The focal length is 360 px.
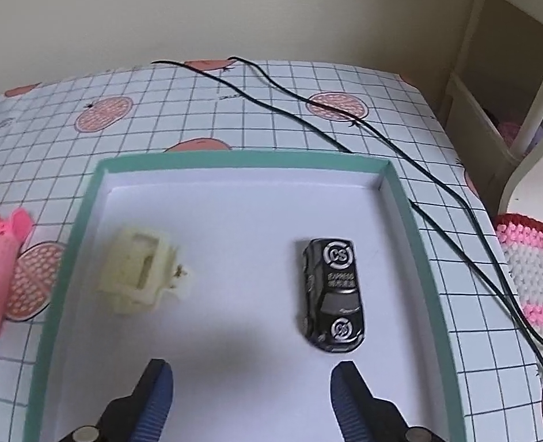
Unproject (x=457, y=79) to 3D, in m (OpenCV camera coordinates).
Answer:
(0.279, -0.221, 0.453)

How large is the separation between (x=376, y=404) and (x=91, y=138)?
35.1 cm

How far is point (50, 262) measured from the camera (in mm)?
228

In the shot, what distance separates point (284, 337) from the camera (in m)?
0.201

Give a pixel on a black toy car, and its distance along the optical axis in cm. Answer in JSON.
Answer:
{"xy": [331, 297], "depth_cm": 19.2}

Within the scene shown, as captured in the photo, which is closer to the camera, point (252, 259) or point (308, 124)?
point (252, 259)

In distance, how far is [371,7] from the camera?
1.361 ft

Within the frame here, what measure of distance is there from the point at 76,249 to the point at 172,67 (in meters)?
0.308

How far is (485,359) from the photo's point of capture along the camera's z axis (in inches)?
7.79

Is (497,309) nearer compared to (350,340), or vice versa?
(350,340)

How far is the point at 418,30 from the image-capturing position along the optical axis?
434 millimetres

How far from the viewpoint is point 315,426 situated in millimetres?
168

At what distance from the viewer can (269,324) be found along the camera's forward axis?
0.676 feet

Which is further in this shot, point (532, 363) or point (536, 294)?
point (536, 294)

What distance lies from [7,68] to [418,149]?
0.601m

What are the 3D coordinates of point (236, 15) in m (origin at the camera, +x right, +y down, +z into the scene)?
(-0.042, -0.283, 0.426)

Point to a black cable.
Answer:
(464, 204)

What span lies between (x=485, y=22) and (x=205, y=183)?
1.524 ft

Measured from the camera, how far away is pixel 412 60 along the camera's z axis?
1.547 ft
